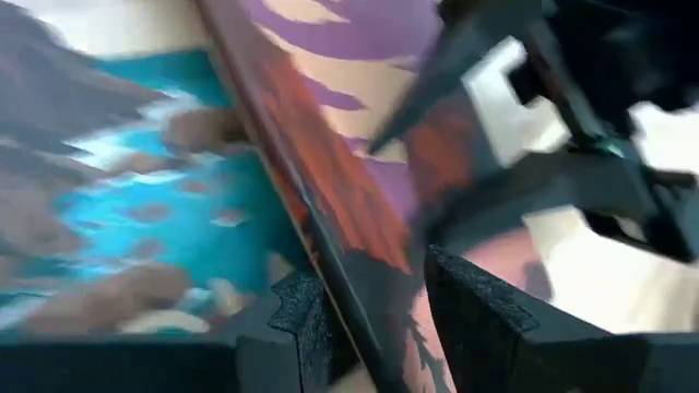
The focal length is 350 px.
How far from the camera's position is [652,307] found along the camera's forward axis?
0.257 meters

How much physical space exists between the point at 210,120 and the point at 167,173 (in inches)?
0.95

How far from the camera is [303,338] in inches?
2.43

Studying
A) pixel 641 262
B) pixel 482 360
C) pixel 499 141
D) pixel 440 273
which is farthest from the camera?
pixel 641 262

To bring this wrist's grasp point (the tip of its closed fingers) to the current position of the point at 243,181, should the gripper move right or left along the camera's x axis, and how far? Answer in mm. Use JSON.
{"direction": "left", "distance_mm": 49}

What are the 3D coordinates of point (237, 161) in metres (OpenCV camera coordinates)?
(-0.041, -0.014, 0.127)

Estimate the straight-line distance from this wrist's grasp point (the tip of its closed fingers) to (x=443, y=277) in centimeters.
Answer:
2.4

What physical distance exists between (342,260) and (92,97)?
3.68 inches

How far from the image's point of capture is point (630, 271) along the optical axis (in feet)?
0.828

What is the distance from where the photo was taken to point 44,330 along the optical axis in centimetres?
9.2

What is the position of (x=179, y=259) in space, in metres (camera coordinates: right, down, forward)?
(-0.055, 0.019, 0.111)

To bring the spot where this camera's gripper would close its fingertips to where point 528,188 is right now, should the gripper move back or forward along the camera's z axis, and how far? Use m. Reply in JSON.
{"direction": "forward", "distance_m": 0.025}

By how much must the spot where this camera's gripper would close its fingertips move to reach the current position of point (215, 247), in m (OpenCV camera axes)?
(-0.055, -0.003, 0.007)

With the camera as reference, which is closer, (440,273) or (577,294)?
(440,273)

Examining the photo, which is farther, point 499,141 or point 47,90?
point 499,141

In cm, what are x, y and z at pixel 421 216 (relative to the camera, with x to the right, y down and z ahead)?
(2.6, 0.6, 13.3)

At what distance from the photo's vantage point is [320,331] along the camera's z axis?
0.251 feet

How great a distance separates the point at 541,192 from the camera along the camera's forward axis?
0.133m

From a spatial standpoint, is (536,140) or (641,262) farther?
(641,262)

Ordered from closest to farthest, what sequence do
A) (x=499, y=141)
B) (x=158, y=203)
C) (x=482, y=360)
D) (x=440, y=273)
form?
(x=482, y=360)
(x=440, y=273)
(x=158, y=203)
(x=499, y=141)

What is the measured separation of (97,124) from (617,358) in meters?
0.136

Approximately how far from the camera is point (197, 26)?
13.2cm

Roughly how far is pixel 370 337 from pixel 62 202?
0.318 feet

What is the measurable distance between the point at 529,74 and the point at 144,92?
149 mm

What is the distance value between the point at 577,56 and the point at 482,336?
116mm

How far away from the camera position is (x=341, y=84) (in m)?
0.145

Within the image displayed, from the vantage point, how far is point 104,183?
10.6 centimetres
